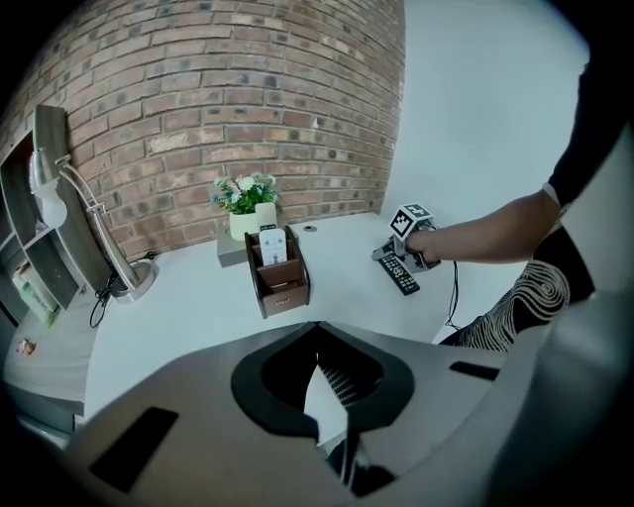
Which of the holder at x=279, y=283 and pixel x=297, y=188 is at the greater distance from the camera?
Pixel x=297, y=188
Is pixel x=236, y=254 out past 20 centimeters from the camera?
Yes
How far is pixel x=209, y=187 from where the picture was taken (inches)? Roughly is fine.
Around 16 inches
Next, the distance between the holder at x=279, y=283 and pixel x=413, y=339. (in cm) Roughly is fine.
Around 31 centimeters
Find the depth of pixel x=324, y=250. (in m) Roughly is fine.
Around 0.49 meters
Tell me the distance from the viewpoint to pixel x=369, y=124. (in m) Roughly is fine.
Around 0.54 meters
